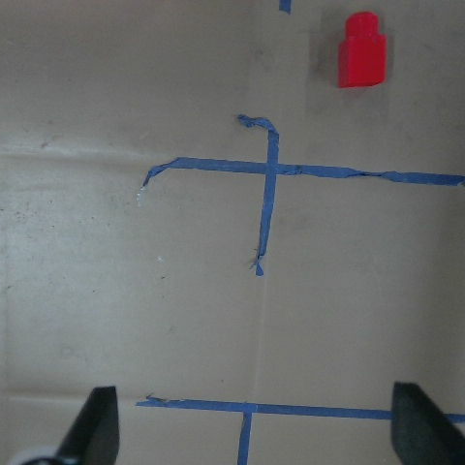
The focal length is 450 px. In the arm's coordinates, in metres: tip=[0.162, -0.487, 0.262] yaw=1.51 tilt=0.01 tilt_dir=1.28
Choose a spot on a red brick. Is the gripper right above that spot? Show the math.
Red brick: pixel (360, 50)
Going straight down, the gripper lands at: (229, 260)
Offset right in the picture ≈ 0.111 m
Offset up in the picture ≈ 0.179 m
Picture right, in the arm's axes = (cos(yaw), sin(yaw)) = (cos(1.51), sin(1.51)) = (0.061, 0.998)
Picture up, in the arm's axes = (-sin(yaw), cos(yaw)) = (-0.998, 0.061)
Move = offset right × picture right + offset up × picture up = 0.111 × (0.061, 0.998) + 0.179 × (-0.998, 0.061) = (-0.172, 0.122) m
Target = tip + move = (0.162, -0.487) + (-0.172, 0.122) = (-0.010, -0.365) m
Distance to move = √((-0.172)² + 0.122²) = 0.211 m
Lined up (within 0.02 m)? 0.211 ≥ 0.02, so no
